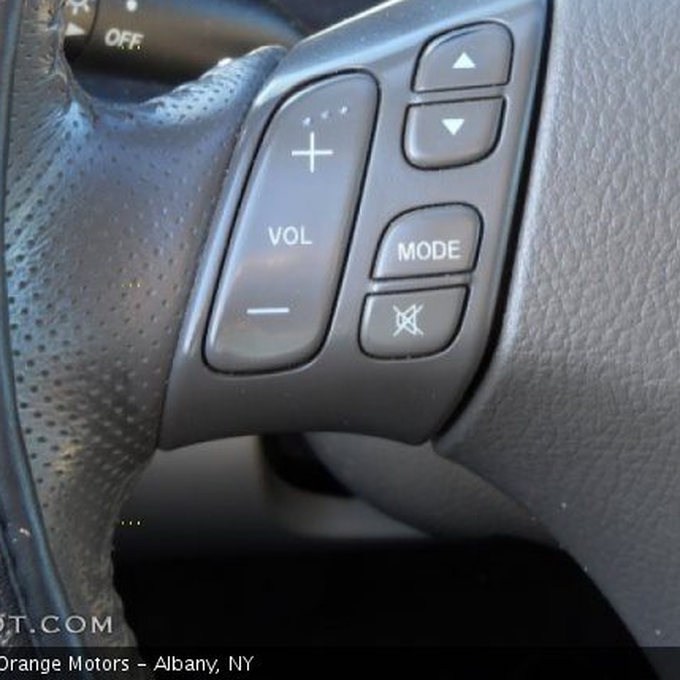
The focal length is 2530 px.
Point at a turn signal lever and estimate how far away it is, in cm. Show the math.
Location: (160, 18)
Endpoints: (65, 5), (303, 34)
Apparent size = sqrt((303 - 65)^2 + (34 - 5)^2) = 240 px
Physical size ≈ 5.4 cm
Depth = focal length * physical size / apparent size = 2530 * 5.4 / 240 = 56.9 cm
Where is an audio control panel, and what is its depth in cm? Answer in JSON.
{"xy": [366, 219], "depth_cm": 41.7}
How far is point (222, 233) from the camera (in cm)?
41.5
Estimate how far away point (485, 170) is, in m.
0.42
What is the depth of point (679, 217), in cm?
41.4
